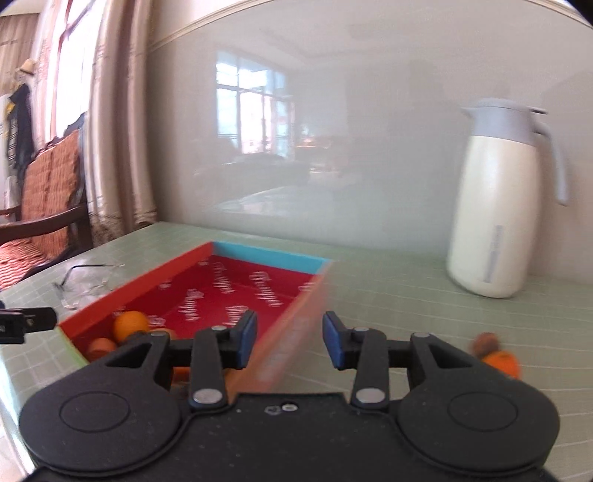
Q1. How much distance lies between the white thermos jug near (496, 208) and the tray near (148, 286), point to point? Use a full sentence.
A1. The white thermos jug near (496, 208) and the tray near (148, 286) are 418 mm apart.

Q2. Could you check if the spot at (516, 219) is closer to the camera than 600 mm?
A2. Yep.

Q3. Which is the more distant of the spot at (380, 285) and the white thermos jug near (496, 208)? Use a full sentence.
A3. In this photo, of the spot at (380, 285) and the white thermos jug near (496, 208), the more distant one is the spot at (380, 285).

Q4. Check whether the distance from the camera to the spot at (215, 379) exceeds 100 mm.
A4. Nope.

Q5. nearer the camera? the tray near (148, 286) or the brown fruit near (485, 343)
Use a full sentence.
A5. Of the tray near (148, 286) and the brown fruit near (485, 343), the one in front from the camera's view is the brown fruit.

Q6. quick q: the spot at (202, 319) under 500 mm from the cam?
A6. Yep.

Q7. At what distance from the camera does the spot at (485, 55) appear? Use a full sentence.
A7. The range from the camera to the spot at (485, 55) is 280 mm.

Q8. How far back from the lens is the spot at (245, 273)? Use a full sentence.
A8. The camera is separated from the spot at (245, 273) by 353 mm.

